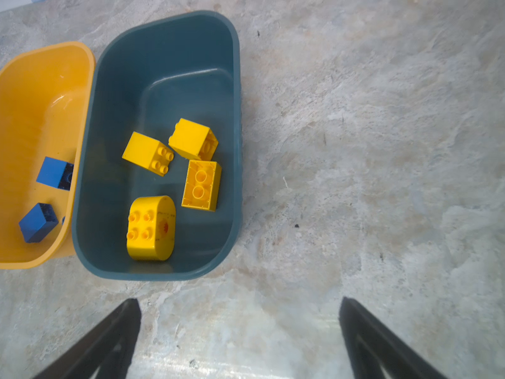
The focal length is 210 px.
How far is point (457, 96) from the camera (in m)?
0.208
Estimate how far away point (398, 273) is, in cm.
19.0
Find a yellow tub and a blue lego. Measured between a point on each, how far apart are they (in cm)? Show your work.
Yellow tub: pixel (32, 127), depth ~ 30.8 cm
Blue lego: pixel (40, 220), depth ~ 27.2 cm
Offset across the image ~ 13.0 cm
Depth offset = 30.8 - 27.2 = 3.6 cm
Straight-line distance = sqrt(offset across the image**2 + depth offset**2) = sqrt(13.0**2 + 3.6**2) = 13.5 cm
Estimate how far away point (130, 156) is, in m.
0.240
